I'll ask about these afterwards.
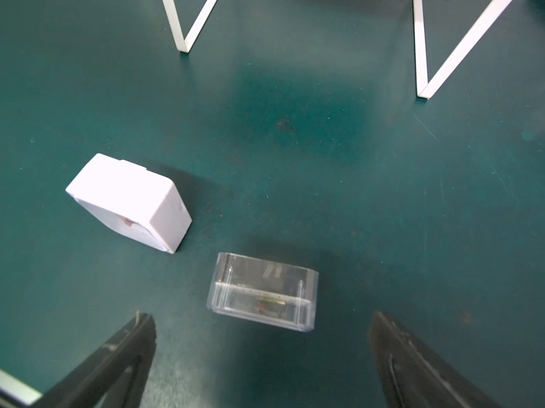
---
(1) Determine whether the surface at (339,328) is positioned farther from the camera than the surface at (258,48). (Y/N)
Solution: N.
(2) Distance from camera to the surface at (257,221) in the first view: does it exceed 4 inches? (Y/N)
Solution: Y.
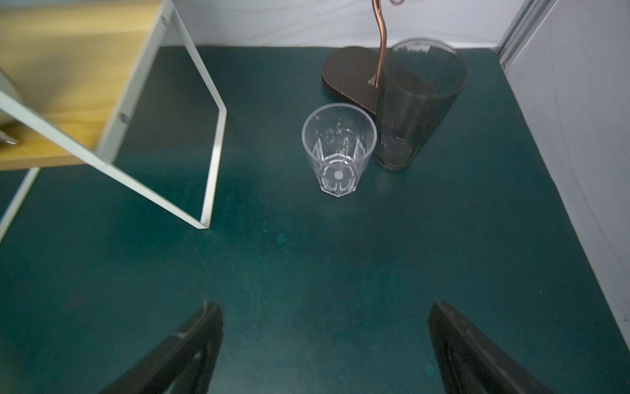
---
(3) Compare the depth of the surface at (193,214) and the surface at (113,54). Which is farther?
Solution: The surface at (193,214).
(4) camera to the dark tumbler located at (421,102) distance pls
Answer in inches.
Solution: 8.7 inches.
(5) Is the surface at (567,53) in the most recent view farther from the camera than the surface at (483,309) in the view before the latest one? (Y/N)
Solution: Y.
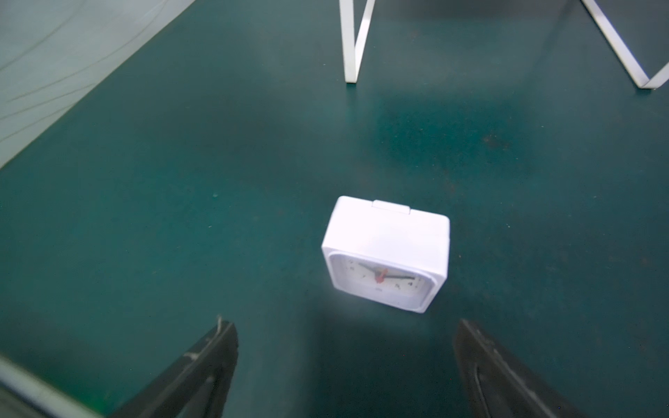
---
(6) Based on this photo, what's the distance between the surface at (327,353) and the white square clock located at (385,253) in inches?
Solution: 3.1 inches.
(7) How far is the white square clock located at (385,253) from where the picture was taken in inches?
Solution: 4.5 inches.
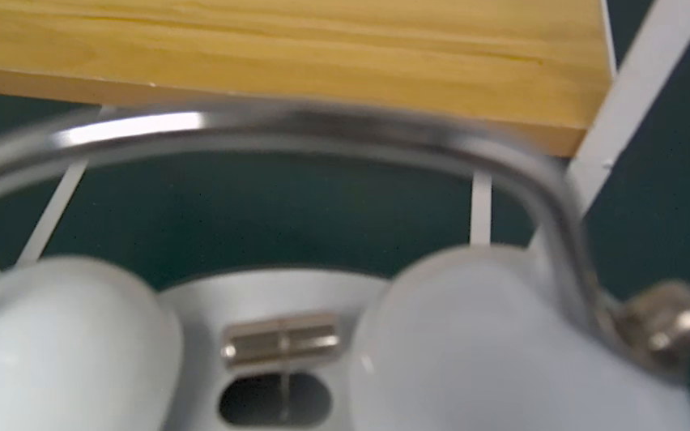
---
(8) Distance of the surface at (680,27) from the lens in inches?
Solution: 6.0 inches.
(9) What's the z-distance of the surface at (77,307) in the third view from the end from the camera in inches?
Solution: 10.6 inches.
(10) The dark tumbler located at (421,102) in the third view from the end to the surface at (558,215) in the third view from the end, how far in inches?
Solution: 10.6 inches.
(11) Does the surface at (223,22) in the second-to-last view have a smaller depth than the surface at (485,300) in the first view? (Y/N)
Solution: N.
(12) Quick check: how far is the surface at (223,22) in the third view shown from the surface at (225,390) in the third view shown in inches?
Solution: 19.1 inches.
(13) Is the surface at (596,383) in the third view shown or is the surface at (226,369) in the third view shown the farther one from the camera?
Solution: The surface at (596,383) in the third view shown.
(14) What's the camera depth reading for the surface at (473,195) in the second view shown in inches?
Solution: 12.6 inches.
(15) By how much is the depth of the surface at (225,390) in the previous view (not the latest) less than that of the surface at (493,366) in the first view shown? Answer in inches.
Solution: 3.5 inches.
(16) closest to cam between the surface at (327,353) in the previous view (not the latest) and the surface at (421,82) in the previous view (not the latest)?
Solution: The surface at (327,353) in the previous view (not the latest).
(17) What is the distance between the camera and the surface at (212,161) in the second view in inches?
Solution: 13.8 inches.
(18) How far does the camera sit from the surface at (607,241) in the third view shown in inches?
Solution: 6.4 inches.
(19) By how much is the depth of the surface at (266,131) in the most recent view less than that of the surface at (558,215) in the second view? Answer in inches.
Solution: 9.7 inches.
